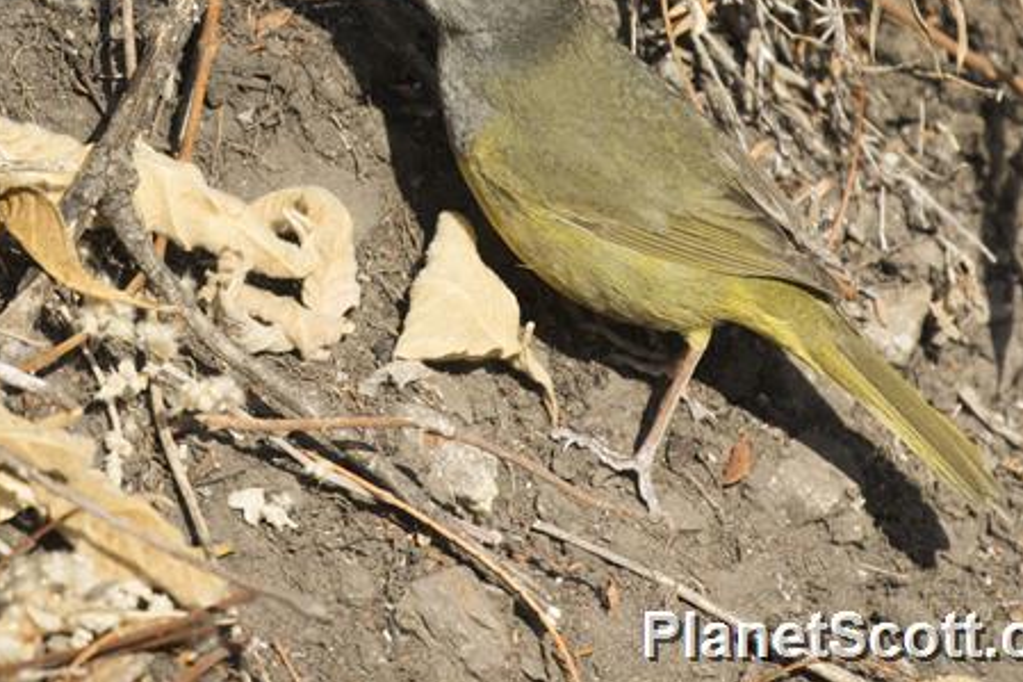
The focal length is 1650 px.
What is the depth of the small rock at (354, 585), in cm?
396.7
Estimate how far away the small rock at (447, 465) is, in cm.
425.4
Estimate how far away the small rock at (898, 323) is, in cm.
527.3
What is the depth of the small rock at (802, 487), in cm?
483.6
